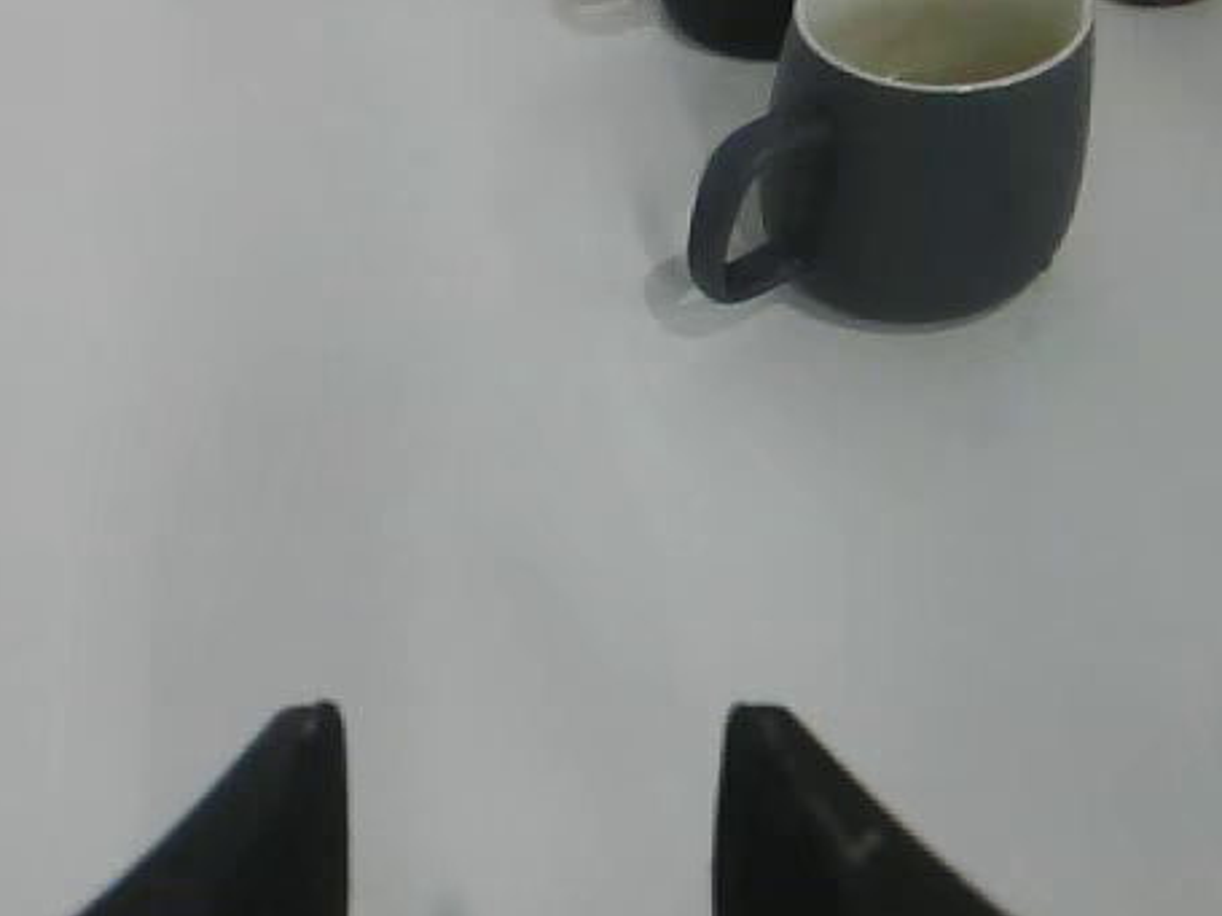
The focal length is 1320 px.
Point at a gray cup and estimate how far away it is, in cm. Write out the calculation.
Position in the image: (914, 157)
Opposite edges: (772, 107), (1087, 143)
Span in the image = sqrt((1087 - 772)**2 + (143 - 107)**2) = 317 px
Physical span ~ 8.5 cm
Depth = focal length * physical span / span in the image = 1320 * 8.5 / 317 = 35.4 cm
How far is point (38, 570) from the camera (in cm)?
37.0
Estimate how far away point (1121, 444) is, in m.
0.352
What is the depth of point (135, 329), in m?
0.433
